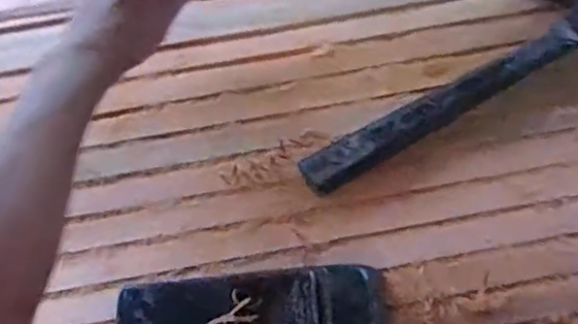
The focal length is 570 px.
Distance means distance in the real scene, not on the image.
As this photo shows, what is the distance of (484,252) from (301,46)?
0.257m

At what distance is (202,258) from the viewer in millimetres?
497

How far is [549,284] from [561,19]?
24.6 centimetres

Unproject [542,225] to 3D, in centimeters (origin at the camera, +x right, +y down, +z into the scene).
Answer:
(21.7, 5.5, 47.7)

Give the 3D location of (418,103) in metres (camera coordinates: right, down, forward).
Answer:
(0.113, -0.052, 0.495)

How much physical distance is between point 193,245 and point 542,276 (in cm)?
29.4

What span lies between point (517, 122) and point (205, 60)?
0.295m

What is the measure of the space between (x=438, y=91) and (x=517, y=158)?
0.299 feet

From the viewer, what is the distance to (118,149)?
0.528 meters

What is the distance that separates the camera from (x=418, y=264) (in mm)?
459

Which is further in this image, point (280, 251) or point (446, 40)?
point (446, 40)

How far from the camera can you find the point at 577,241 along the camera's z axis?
46.8 centimetres

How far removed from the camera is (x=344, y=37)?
0.555m

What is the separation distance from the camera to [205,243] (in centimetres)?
50.1

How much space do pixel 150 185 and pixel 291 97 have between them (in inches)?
5.99

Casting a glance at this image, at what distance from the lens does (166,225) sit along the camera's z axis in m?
0.508

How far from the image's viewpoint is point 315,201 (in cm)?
49.8

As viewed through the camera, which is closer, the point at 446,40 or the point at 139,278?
the point at 139,278

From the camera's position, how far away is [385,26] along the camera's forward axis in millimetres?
552

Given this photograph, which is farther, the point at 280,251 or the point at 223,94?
the point at 223,94

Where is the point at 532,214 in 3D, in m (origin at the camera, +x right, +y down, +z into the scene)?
(0.210, 0.046, 0.481)
